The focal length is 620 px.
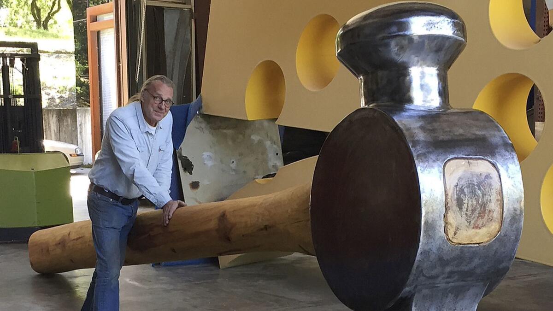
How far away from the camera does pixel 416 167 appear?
2.54ft

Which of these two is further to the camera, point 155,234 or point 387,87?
point 155,234

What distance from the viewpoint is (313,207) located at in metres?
0.99

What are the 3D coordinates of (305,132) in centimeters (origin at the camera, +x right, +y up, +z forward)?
(27, 21, 575)

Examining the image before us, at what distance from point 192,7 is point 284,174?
3417 millimetres

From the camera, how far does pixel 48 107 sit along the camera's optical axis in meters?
17.9

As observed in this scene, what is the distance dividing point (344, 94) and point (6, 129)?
6.61 m

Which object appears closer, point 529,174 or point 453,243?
point 453,243

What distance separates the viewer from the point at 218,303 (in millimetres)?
3867

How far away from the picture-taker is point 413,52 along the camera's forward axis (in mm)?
875

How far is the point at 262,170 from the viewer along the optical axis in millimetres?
4664

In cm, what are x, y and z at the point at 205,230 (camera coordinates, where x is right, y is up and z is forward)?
(-31, -33, 272)

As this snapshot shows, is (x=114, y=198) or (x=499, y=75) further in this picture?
(x=114, y=198)

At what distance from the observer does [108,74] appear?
472 inches

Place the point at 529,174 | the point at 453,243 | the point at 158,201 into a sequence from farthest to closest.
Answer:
the point at 158,201, the point at 529,174, the point at 453,243

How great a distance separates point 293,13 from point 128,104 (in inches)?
38.0

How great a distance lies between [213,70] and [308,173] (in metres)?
1.13

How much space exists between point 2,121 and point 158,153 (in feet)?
19.5

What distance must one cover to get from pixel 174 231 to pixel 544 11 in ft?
10.4

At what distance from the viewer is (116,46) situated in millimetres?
9898

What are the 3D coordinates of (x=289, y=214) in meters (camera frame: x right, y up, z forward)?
(0.04, -0.20, 2.14)

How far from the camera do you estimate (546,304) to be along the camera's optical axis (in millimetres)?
3781

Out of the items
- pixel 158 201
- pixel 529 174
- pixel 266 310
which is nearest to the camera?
pixel 529 174
